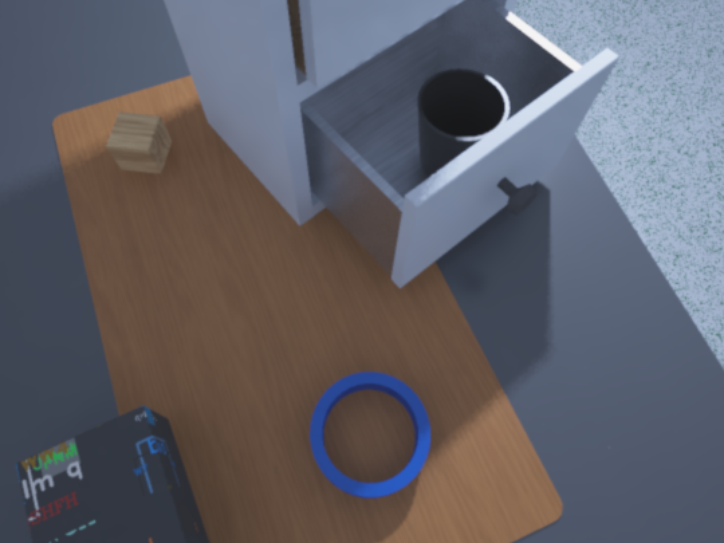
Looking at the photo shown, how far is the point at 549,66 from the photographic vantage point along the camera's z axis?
46.6 centimetres

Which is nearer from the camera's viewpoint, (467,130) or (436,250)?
(436,250)

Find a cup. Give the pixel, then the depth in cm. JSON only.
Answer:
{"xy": [456, 114], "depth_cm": 52.7}

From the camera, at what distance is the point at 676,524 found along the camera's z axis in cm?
43.8

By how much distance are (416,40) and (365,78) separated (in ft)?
0.211

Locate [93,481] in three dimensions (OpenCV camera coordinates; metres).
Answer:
(-0.187, 0.146, 0.382)

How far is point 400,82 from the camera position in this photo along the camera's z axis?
564 mm

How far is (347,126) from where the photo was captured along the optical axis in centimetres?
56.0

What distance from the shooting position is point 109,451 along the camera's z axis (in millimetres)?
390

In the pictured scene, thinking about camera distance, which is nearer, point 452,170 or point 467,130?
point 452,170

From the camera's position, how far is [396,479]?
1.388ft

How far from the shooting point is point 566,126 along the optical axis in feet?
1.526

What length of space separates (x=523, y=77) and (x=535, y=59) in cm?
2.5

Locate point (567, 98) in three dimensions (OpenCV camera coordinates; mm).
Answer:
(152, -128, 409)

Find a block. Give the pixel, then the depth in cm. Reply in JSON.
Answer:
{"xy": [140, 142], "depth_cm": 52.4}

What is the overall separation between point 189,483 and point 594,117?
1.295 meters

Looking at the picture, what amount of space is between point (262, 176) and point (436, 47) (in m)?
0.222

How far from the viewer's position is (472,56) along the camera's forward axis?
1.754 ft
